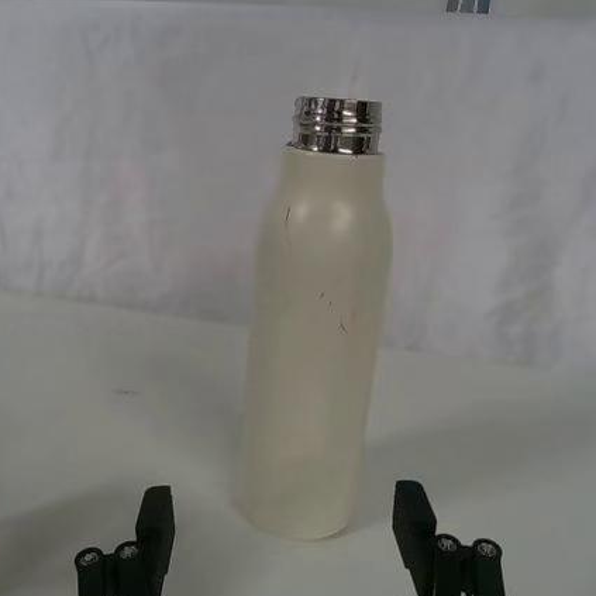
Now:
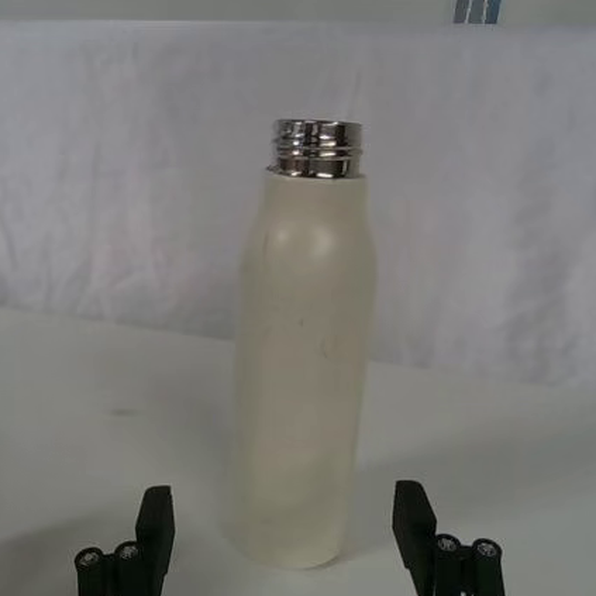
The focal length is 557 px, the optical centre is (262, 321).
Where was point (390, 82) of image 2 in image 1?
[388, 69]
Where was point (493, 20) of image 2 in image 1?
[485, 10]
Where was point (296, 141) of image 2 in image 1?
[318, 117]
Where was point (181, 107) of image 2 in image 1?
[178, 90]
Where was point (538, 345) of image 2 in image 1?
[527, 331]
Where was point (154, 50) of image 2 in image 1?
[151, 31]
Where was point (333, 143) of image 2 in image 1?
[354, 119]
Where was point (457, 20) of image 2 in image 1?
[449, 9]
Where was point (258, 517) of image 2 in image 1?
[269, 491]
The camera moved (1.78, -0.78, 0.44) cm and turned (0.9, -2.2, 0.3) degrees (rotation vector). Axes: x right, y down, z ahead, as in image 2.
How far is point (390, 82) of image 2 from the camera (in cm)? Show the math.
Match in image 1: (388, 69)
Lens distortion: small
Corrected for the turn = (388, 69) rotated by (-0.9, 2.2, -0.3) degrees = (408, 76)
Disparity in x = 408 − 390 = 18 px
Pixels from centre = 408 − 262 = 146 px
Depth = (focal length × move right − pixels from centre × move ahead) / disparity = (557 × 1.78 − 146 × 0.44) / 18 = (991.46 − 64.24) / 18 = 927.22 / 18 = 51.5 cm
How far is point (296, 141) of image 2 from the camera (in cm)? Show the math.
Match in image 1: (318, 117)
Lens distortion: small
Corrected for the turn = (318, 117) rotated by (-0.9, 2.2, -0.3) degrees = (338, 126)
Disparity in x = 338 − 296 = 42 px
Pixels from centre = 338 − 262 = 76 px
Depth = (focal length × move right − pixels from centre × move ahead) / disparity = (557 × 1.78 − 76 × 0.44) / 42 = (991.46 − 33.44) / 42 = 958.02 / 42 = 22.8 cm
